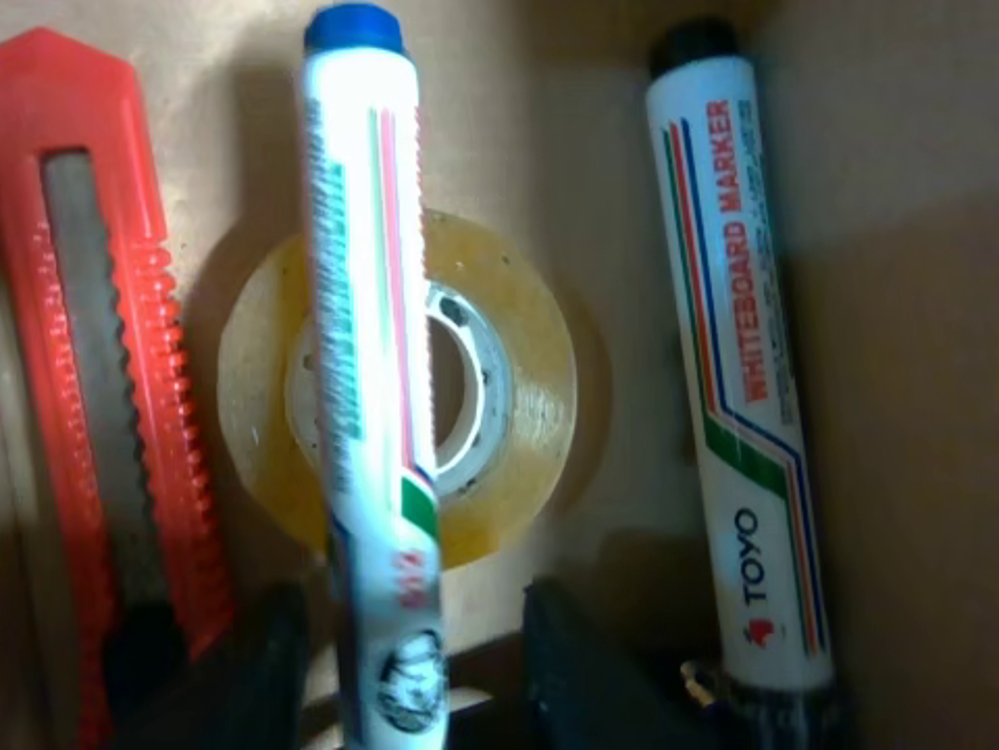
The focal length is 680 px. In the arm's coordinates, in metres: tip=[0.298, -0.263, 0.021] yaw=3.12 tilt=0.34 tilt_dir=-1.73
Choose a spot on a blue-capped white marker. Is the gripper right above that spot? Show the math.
Blue-capped white marker: pixel (367, 313)
Going straight down, the gripper lands at: (397, 615)
Error right in the image ≈ -0.004 m
Error up in the image ≈ 0.042 m
Image right, in the arm's axes = (cos(yaw), sin(yaw)) = (cos(3.12), sin(3.12)) = (-1.000, 0.022)
Image up, in the arm's axes = (-sin(yaw), cos(yaw)) = (-0.022, -1.000)
Move = error right × image right + error up × image up = -0.004 × (-1.000, 0.022) + 0.042 × (-0.022, -1.000) = (0.003, -0.042) m
New position = tip + move = (0.298, -0.263) + (0.003, -0.042) = (0.301, -0.305) m
Distance to move = √(0.003² + (-0.042)²) = 0.042 m
Lined up (within 0.02 m)? 0.042 ≥ 0.02, so no
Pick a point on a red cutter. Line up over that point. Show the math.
Red cutter: pixel (98, 353)
Going straight down, the gripper lands at: (397, 615)
Error right in the image ≈ -0.047 m
Error up in the image ≈ 0.035 m
Image right, in the arm's axes = (cos(yaw), sin(yaw)) = (cos(3.12), sin(3.12)) = (-1.000, 0.022)
Image up, in the arm's axes = (-sin(yaw), cos(yaw)) = (-0.022, -1.000)
Move = error right × image right + error up × image up = -0.047 × (-1.000, 0.022) + 0.035 × (-0.022, -1.000) = (0.046, -0.036) m
New position = tip + move = (0.298, -0.263) + (0.046, -0.036) = (0.344, -0.299) m
Distance to move = √(0.046² + (-0.036)²) = 0.058 m
Lined up before the move (within 0.02 m)? 0.058 ≥ 0.02, so no
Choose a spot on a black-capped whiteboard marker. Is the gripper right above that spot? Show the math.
Black-capped whiteboard marker: pixel (744, 373)
Going straight down, the gripper lands at: (397, 615)
Error right in the image ≈ 0.052 m
Error up in the image ≈ 0.033 m
Image right, in the arm's axes = (cos(yaw), sin(yaw)) = (cos(3.12), sin(3.12)) = (-1.000, 0.022)
Image up, in the arm's axes = (-sin(yaw), cos(yaw)) = (-0.022, -1.000)
Move = error right × image right + error up × image up = 0.052 × (-1.000, 0.022) + 0.033 × (-0.022, -1.000) = (-0.053, -0.032) m
New position = tip + move = (0.298, -0.263) + (-0.053, -0.032) = (0.245, -0.295) m
Distance to move = √((-0.053)² + (-0.032)²) = 0.062 m
Lined up (within 0.02 m)? 0.062 ≥ 0.02, so no
